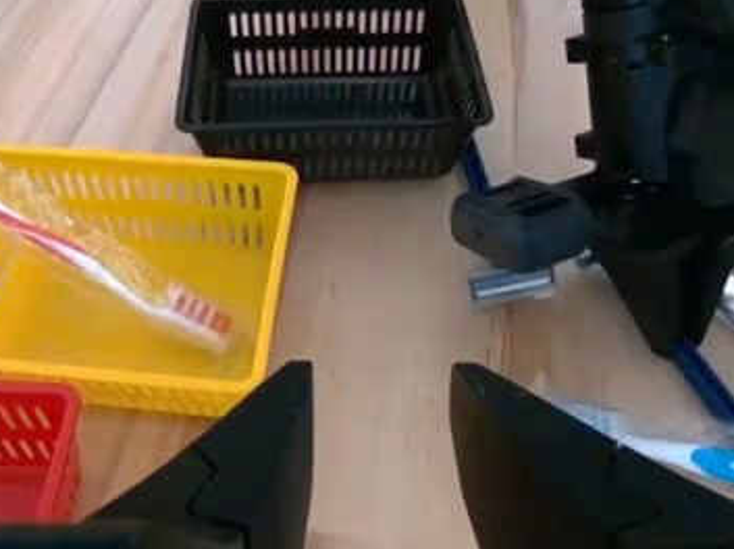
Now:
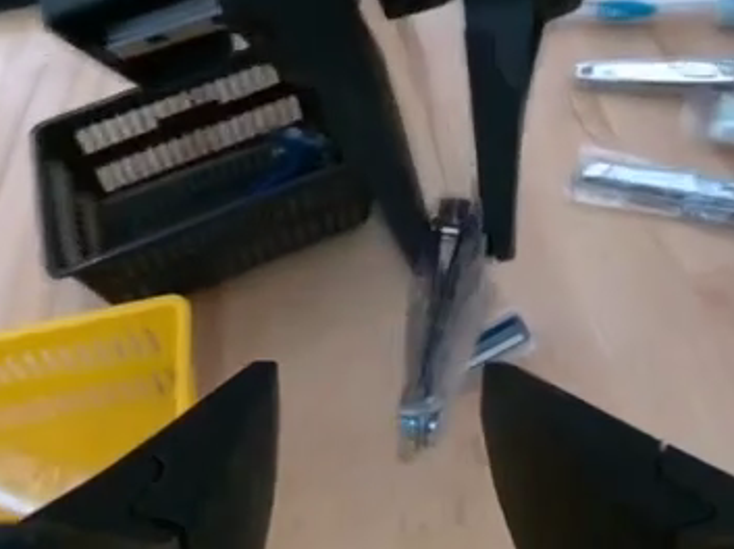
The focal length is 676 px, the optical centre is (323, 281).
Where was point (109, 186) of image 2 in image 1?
[238, 69]
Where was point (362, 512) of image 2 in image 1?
[386, 376]
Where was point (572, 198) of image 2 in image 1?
hidden
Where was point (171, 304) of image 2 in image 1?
[283, 172]
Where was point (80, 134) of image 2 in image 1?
[231, 17]
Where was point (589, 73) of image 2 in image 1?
hidden
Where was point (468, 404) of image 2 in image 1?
[491, 321]
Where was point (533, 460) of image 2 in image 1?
on the gripper
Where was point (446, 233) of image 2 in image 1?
moved
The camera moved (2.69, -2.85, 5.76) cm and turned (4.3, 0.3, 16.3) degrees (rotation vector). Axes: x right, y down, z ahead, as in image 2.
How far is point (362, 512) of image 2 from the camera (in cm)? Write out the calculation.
Match in image 1: (386, 376)
Lens distortion: small
Corrected for the turn = (386, 376) rotated by (-4.3, -0.3, -16.3) degrees = (415, 406)
Disparity in y = 406 - 512 = -106 px
Pixels from centre = 406 - 281 = 125 px
Depth = (focal length · move down - pixels from centre · move ahead) / disparity = (676 · (-2.85) - 125 · 5.76) / (-106) = (-1926.6 - 720) / (-106) = -2646.6 / (-106) = 25.0 cm
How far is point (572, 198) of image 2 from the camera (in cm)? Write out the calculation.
Match in image 1: hidden, so can't triangulate
Depth by eye ≈ 32.1 cm
